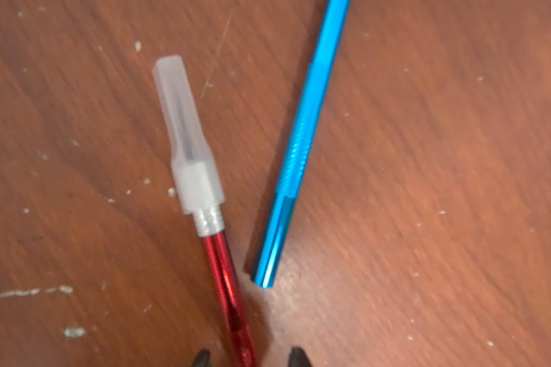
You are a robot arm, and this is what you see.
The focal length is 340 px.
**Question:** Distance between end-effector fingertips and the translucent protective cap @ (192, 159)? Answer in inches. Reply in plain English.
**Answer:** The gap between the jaw tips and the translucent protective cap @ (192, 159) is about 2.2 inches.

